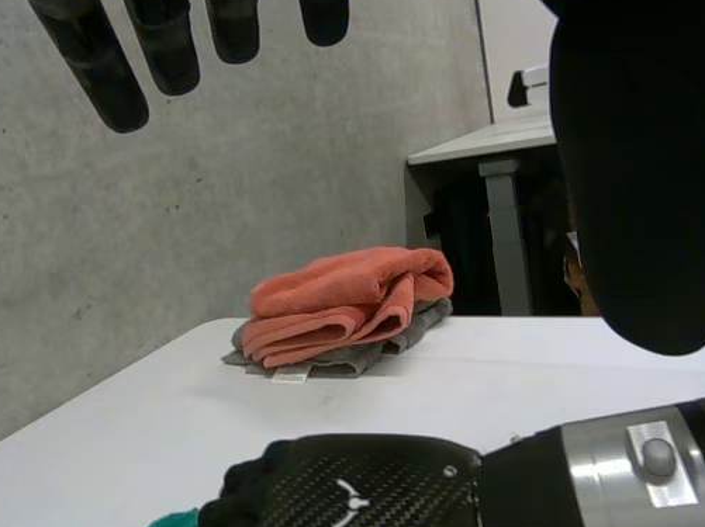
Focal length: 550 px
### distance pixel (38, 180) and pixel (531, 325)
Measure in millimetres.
about 673 millimetres

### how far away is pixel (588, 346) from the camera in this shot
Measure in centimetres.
about 61.7 centimetres

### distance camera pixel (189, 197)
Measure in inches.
about 38.0 inches

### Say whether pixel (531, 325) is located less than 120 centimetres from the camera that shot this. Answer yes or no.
yes

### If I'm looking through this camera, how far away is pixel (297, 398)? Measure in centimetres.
about 61.9 centimetres

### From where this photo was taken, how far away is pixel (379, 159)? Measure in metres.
about 1.614 metres

